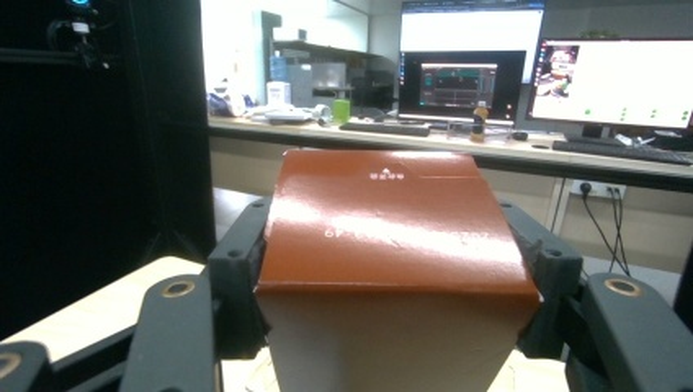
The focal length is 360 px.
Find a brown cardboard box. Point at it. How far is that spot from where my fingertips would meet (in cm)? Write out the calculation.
Where the fingertips would meet: at (374, 217), depth ≈ 11.2 cm
Brown cardboard box: at (397, 296), depth ≈ 6.5 cm
Forward = object depth - fingertip depth = 6.5 - 11.2 = -4.7 cm
Right of the fingertips ≈ 0.1 cm
Down from the fingertips ≈ 1.2 cm
Straight-line distance = sqrt(forward^2 + right^2 + down^2) = sqrt((-4.7)^2 + 0.1^2 + 1.2^2) = 4.9 cm
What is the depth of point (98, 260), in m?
1.326
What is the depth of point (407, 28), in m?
3.705
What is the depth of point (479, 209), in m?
0.080
